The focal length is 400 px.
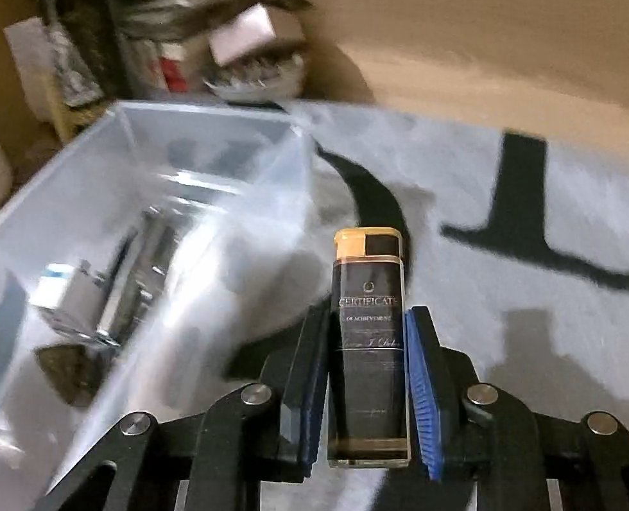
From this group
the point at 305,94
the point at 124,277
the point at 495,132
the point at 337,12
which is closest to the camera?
the point at 124,277

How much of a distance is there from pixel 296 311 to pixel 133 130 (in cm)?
18.9

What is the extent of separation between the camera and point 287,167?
21.8 centimetres

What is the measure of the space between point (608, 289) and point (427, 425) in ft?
0.661

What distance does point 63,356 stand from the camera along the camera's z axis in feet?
0.584

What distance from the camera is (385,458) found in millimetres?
98

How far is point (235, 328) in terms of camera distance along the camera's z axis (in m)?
0.206

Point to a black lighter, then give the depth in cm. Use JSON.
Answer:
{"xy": [370, 344], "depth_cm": 11.3}

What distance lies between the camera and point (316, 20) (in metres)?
0.368

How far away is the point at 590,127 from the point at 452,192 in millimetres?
196

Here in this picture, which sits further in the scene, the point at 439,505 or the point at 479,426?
the point at 439,505

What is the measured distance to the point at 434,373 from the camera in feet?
0.277

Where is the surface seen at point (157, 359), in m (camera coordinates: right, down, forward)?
(-0.073, 0.048, 0.170)

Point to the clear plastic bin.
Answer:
[221, 132]

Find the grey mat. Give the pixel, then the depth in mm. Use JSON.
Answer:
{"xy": [598, 311], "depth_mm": 190}

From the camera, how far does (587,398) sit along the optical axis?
0.158 metres

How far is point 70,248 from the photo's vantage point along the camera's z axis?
0.251 meters

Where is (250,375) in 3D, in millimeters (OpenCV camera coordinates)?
(-33, 61, 195)

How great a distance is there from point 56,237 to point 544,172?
1.216ft

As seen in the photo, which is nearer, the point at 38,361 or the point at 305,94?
the point at 38,361
